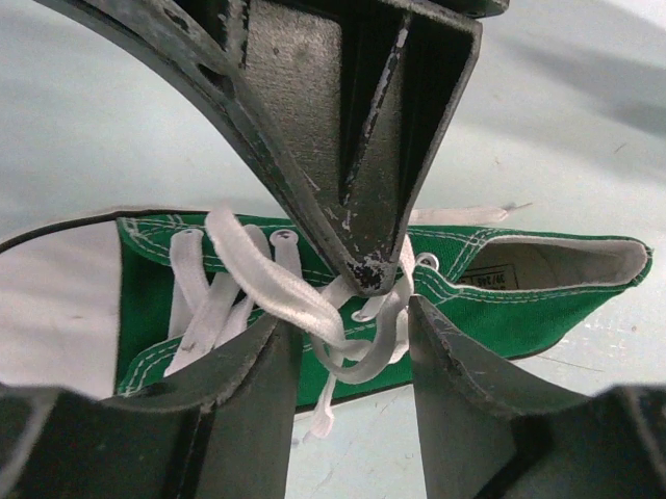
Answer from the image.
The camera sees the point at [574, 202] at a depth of 0.266 m.
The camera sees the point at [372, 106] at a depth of 0.110 m.
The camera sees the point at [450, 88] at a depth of 0.114 m.
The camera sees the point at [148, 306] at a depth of 0.167 m.
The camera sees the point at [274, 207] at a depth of 0.224 m.
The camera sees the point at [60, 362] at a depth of 0.161 m.
